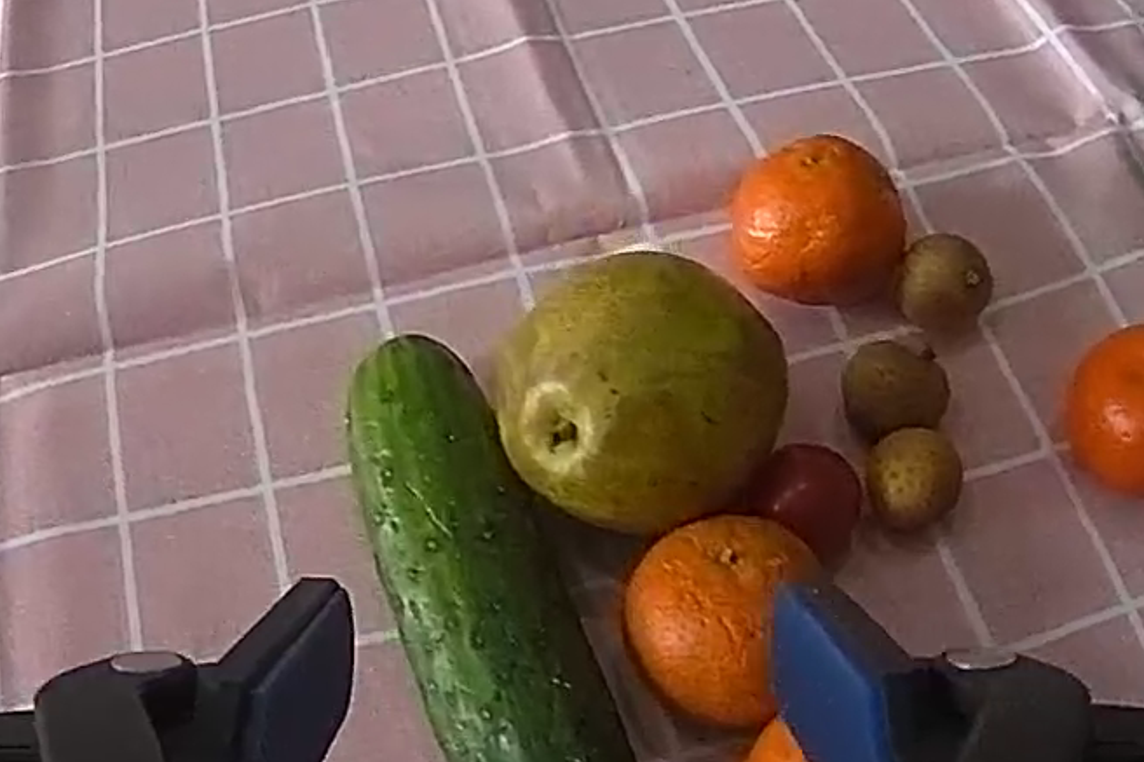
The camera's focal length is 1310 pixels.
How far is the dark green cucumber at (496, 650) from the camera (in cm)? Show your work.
Real size ≈ 3.7 cm
Opposite edges: (415, 684), (578, 617)
Size in the image = √((578 − 415)² + (684 − 617)²) = 176 px
Depth = focal length × real size / size in the image = 1310 × 3.7 / 176 = 27.5 cm
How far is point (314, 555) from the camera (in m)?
0.308
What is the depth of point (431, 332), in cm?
34.5
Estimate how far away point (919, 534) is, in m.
0.304
